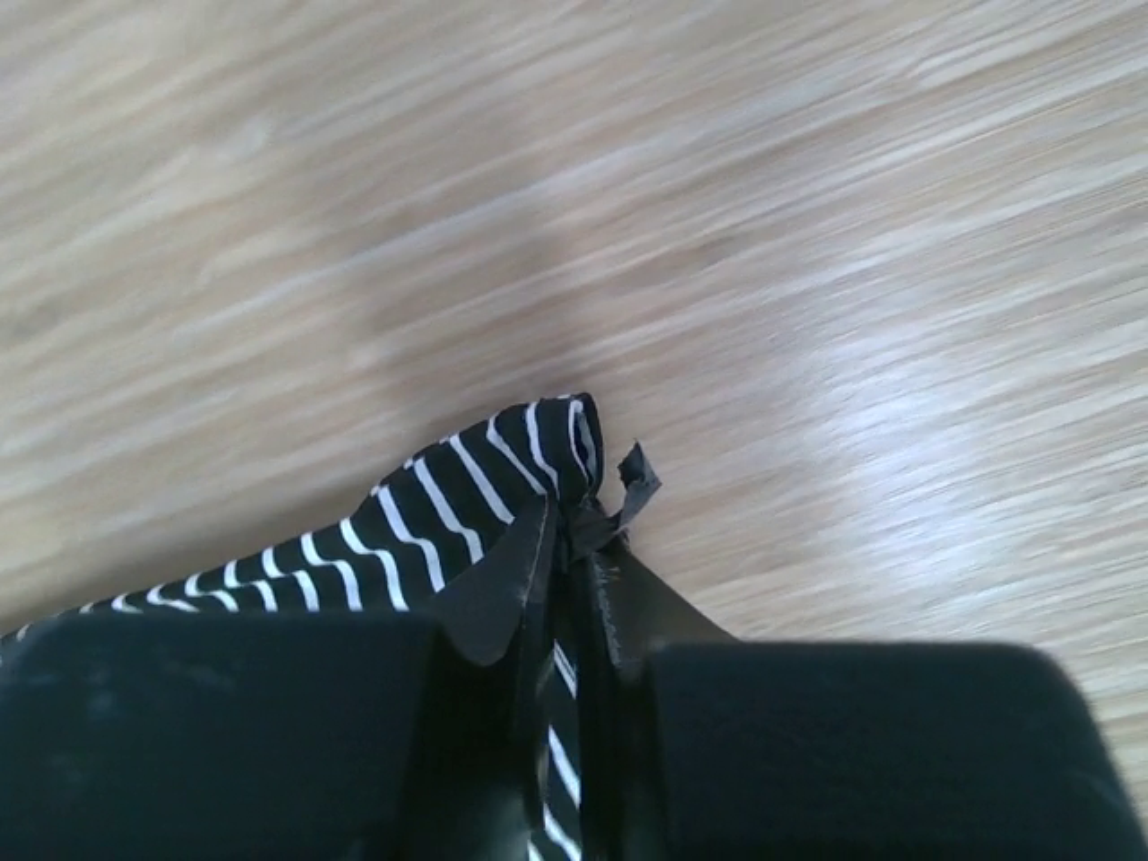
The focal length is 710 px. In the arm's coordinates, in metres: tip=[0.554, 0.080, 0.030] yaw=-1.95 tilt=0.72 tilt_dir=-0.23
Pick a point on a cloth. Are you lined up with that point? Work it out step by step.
Cloth: pixel (485, 485)
Going straight down, the gripper lands at: (563, 514)
Offset right in the picture ~ -0.018 m
Offset up in the picture ~ 0.005 m
Picture right, in the arm's axes = (cos(yaw), sin(yaw)) = (cos(-1.95), sin(-1.95)) = (-0.370, -0.929)
Picture up, in the arm's axes = (-sin(yaw), cos(yaw)) = (0.929, -0.370)
Move = offset right * picture right + offset up * picture up = -0.018 * (-0.370, -0.929) + 0.005 * (0.929, -0.370) = (0.011, 0.015) m
Target = tip + move = (0.554, 0.080) + (0.011, 0.015) = (0.565, 0.095) m
Length of the move = sqrt(0.011**2 + 0.015**2) = 0.019 m
Lined up (within 0.02 m)? 0.019 < 0.02, so yes
